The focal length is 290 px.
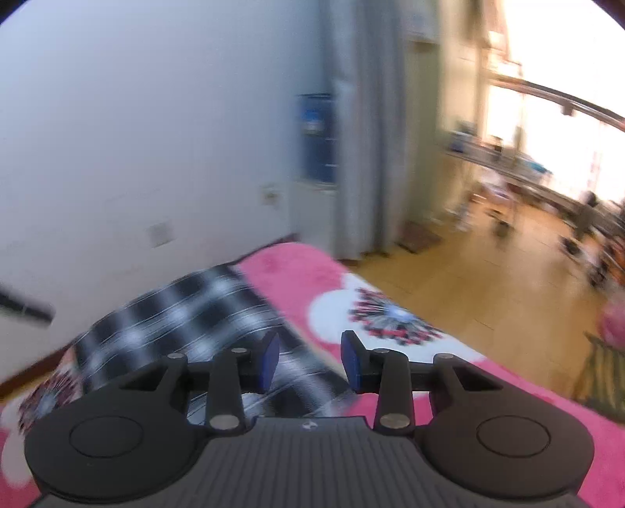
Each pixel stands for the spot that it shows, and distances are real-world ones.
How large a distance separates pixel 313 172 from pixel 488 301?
36.12 inches

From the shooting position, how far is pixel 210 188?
1.021 meters

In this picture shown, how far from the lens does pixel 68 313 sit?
31.07 inches

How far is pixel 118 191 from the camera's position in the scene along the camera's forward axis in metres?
0.783

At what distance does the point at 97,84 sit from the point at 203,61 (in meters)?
0.371

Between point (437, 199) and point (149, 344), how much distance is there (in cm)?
159.6

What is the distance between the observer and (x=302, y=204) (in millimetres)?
1254

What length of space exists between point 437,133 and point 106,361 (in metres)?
1.473

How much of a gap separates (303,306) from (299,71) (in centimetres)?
107.6

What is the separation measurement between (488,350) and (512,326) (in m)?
0.192

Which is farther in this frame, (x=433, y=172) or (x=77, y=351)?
(x=433, y=172)

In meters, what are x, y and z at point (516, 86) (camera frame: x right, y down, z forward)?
(1.671, -1.482, 1.574)

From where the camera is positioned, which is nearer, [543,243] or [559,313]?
[559,313]

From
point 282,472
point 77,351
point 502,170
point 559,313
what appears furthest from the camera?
point 502,170

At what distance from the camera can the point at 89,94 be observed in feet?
1.851

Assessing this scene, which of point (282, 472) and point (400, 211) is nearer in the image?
point (282, 472)

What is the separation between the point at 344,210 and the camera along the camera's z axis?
3.772 ft

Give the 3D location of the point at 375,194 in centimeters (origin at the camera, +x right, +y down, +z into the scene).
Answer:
(26.7, -31.0, 116.1)

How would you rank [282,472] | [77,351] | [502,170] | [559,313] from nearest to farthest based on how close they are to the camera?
[282,472] < [77,351] < [559,313] < [502,170]

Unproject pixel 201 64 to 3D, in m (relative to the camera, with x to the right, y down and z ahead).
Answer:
(-0.369, -0.694, 0.766)

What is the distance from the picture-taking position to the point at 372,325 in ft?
1.143

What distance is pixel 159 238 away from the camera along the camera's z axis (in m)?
0.963

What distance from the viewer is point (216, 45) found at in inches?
29.89
